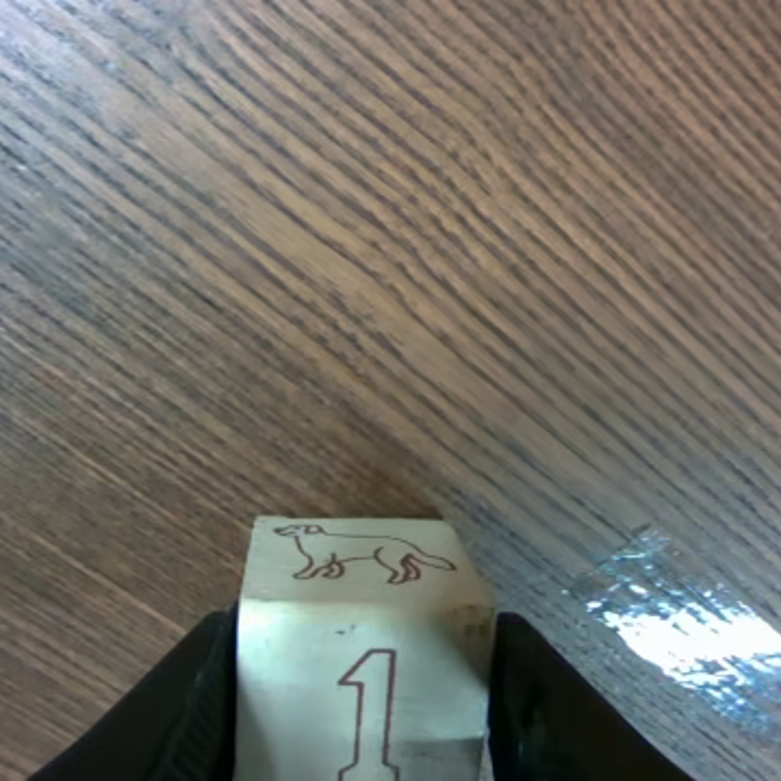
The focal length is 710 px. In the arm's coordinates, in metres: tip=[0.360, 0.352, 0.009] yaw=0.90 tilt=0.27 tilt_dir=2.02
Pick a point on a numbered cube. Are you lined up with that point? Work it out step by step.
Numbered cube: pixel (365, 608)
Spot straight below the gripper: (365, 646)
Gap right in the image ~ -0.001 m
Gap up in the image ~ 0.013 m
Image right, in the arm's axes = (cos(yaw), sin(yaw)) = (cos(0.90), sin(0.90)) = (0.622, 0.783)
Image up, in the arm's axes = (-sin(yaw), cos(yaw)) = (-0.783, 0.622)
Move = gap right * image right + gap up * image up = -0.001 * (0.622, 0.783) + 0.013 * (-0.783, 0.622) = (-0.011, 0.007) m
Goal = tip + move = (0.360, 0.352) + (-0.011, 0.007) = (0.349, 0.359) m
Length of the move = sqrt((-0.011)**2 + 0.007**2) = 0.013 m
Lined up (within 0.02 m)? 0.013 < 0.02, so yes
